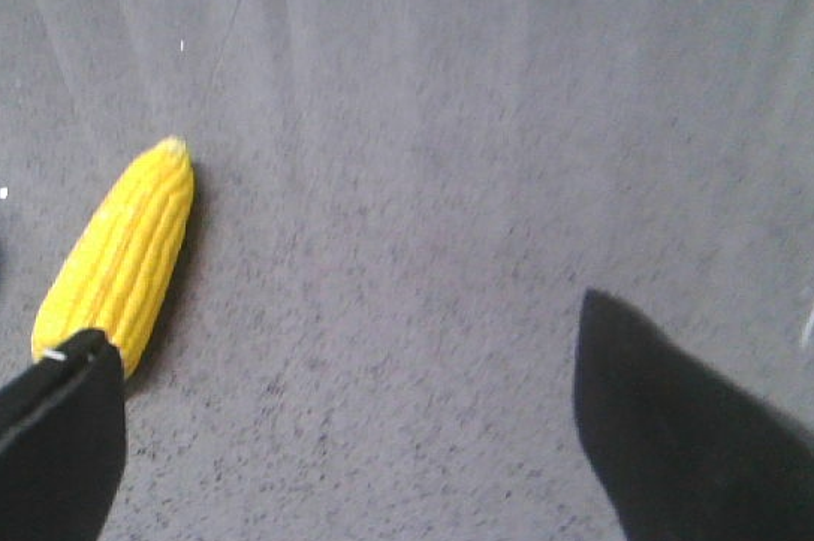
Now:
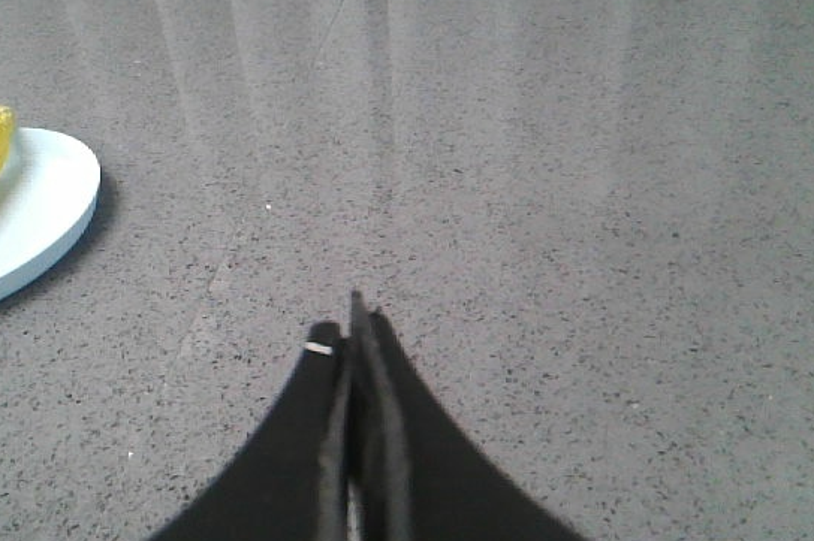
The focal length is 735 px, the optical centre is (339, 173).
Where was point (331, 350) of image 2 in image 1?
on the gripper
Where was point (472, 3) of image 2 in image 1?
[371, 6]
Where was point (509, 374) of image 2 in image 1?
[417, 449]
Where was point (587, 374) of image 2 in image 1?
[492, 443]
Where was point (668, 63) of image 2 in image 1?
[562, 76]
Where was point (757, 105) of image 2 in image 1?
[646, 124]
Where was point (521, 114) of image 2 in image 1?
[423, 140]
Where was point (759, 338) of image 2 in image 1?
hidden
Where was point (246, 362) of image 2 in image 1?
[150, 456]
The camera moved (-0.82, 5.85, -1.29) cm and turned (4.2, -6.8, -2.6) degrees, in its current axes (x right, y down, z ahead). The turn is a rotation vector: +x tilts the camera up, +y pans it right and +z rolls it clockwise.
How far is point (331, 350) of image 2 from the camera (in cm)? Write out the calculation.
Same point in image 1: it moves with the camera, so can't triangulate
Estimated depth ≈ 10.0 cm
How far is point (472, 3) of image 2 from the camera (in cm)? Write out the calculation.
Same point in image 1: (371, 6)
Lens distortion: small
Without the rotation = (371, 6) rotated by (-4.2, 6.8, 2.6) degrees = (465, 64)
Parallax in y = 64 - 3 = 61 px
Pixels from centre = 64 - 173 = -109 px
Depth = (focal length * move down - pixels from centre * move ahead) / parallax = (735 * 5.85 - (-109) * (-1.29)) / 61 = (4299.75 - 140.61) / 61 = 4159.14 / 61 = 68.2 cm
